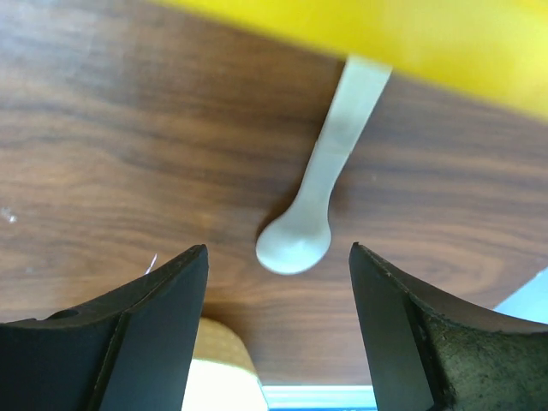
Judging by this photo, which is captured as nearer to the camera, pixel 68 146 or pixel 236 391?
pixel 68 146

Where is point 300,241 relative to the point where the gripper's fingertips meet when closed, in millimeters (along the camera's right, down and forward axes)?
(10, -4, 5)

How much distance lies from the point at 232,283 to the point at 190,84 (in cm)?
11.3

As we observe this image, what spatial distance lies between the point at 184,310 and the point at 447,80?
0.385 feet

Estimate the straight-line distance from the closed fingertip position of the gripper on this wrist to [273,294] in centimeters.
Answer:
5.6

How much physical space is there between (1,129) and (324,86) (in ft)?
0.354

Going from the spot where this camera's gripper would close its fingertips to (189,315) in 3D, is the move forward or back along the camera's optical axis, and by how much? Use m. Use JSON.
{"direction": "back", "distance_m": 0.029}

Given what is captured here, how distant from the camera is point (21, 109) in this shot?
0.106 metres

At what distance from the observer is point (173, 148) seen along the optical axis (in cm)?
12.1

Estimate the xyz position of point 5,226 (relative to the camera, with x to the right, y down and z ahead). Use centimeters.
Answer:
(-11.7, 0.7, 14.1)

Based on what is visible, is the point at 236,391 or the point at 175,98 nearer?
the point at 175,98

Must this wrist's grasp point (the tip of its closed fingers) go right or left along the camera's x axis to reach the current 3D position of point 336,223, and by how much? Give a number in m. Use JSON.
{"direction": "right", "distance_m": 0.028}

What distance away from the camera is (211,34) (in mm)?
96

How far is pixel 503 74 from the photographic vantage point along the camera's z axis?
111 mm

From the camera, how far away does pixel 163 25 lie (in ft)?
0.305

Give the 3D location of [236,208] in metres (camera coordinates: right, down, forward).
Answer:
(-0.019, -0.001, 0.145)

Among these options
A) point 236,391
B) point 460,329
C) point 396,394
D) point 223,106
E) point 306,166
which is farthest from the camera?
point 236,391

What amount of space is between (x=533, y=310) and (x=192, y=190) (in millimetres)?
264

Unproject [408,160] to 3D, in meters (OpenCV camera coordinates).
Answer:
(0.051, -0.020, 0.135)

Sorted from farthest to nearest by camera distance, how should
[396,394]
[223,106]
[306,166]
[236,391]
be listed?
[236,391]
[306,166]
[223,106]
[396,394]

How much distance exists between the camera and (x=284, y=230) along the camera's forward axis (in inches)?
5.94

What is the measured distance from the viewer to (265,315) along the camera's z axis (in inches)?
8.43

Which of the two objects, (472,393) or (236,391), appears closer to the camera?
(472,393)

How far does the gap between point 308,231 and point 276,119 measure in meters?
0.055

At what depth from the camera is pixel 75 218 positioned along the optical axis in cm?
14.1

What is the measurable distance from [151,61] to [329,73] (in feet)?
0.178

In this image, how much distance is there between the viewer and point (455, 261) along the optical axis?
19.0 cm
